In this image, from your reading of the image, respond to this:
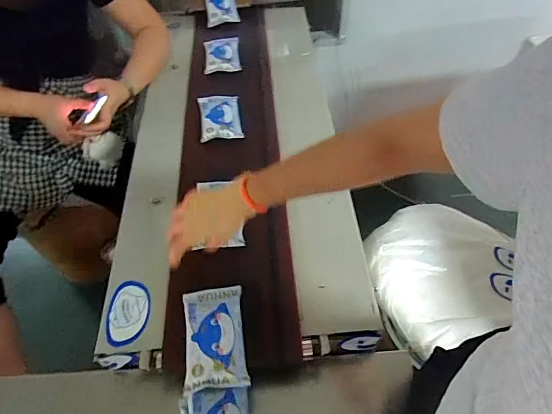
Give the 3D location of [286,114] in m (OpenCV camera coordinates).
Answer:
(0.039, -0.343, 1.452)

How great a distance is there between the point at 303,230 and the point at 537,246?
47.7 centimetres

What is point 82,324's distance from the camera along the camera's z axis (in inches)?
56.12

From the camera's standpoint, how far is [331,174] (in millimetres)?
462

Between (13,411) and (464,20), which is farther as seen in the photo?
(464,20)

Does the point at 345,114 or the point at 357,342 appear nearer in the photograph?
the point at 357,342

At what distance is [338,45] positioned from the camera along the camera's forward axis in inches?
50.89

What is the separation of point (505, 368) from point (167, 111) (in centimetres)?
85.4

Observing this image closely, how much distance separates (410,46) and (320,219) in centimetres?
97.4

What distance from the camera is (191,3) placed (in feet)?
3.660

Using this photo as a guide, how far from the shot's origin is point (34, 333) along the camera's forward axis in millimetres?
1346

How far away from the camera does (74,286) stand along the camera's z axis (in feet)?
4.692

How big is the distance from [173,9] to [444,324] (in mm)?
1091

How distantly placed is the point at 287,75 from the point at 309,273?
88.1 cm

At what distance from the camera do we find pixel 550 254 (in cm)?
20.5

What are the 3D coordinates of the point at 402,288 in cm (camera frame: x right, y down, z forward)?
(27.9, 18.0, 86.1)

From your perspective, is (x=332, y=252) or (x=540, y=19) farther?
(x=540, y=19)

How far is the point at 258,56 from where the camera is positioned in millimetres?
1222

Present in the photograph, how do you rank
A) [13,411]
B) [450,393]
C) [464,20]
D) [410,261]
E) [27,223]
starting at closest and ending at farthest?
[450,393] < [13,411] < [410,261] < [27,223] < [464,20]

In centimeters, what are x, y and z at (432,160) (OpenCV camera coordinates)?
(15.8, -4.7, 39.5)

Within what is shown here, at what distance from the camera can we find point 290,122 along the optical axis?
1479 millimetres

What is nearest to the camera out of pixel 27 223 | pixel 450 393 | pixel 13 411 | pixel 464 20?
pixel 450 393

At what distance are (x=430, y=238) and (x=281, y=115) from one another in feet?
2.439
